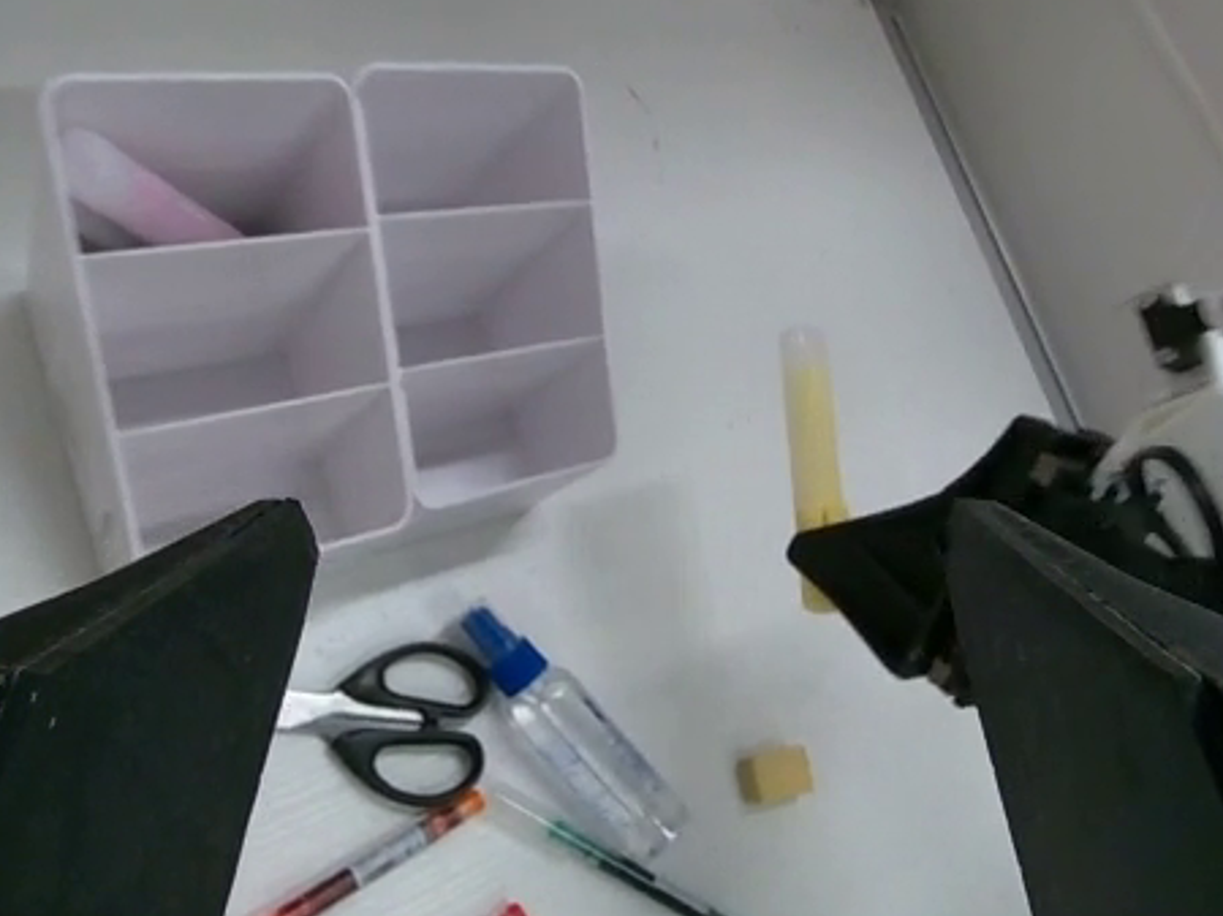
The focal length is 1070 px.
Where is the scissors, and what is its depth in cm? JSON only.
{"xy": [368, 718], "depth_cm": 41.8}
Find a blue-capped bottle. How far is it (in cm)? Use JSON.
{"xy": [585, 756], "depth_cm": 44.9}
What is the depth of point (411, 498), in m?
0.386
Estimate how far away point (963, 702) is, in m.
0.364
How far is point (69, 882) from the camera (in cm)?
9.1
